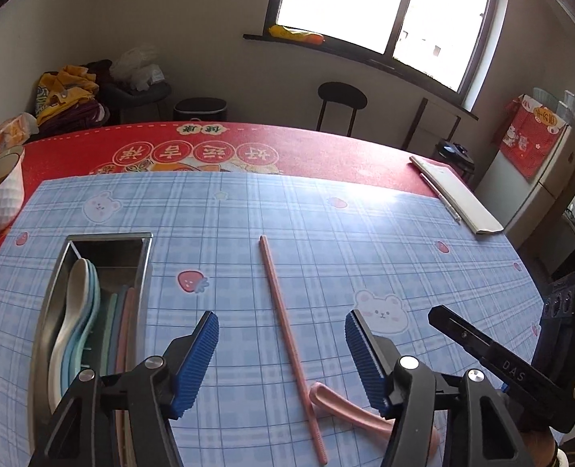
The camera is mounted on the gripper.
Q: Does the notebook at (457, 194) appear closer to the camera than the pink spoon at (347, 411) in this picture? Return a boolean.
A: False
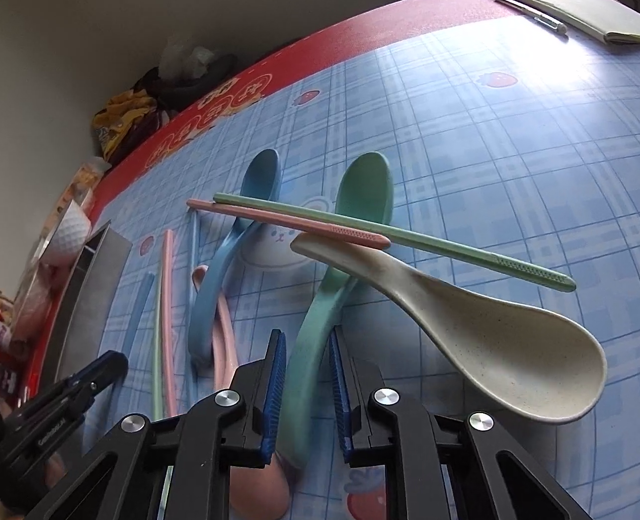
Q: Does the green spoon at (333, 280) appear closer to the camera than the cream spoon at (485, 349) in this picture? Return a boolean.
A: False
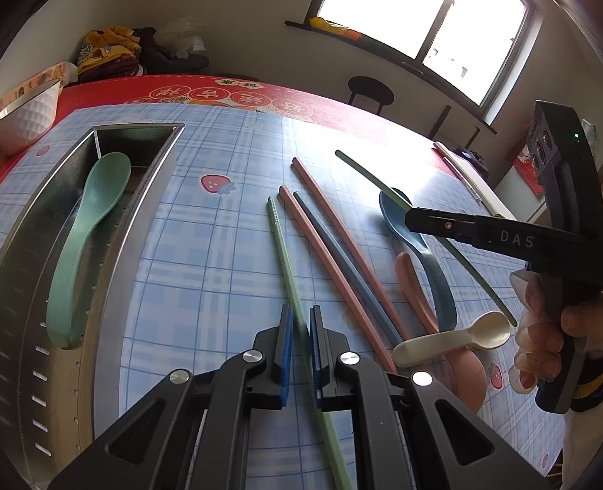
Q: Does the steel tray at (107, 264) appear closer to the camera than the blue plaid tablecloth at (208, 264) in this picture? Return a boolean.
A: True
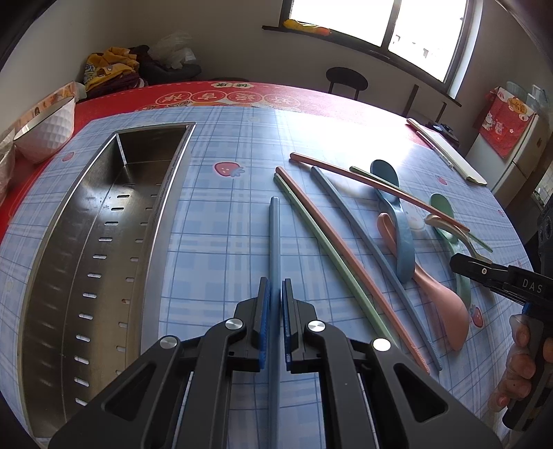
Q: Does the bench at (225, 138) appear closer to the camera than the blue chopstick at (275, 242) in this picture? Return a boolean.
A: False
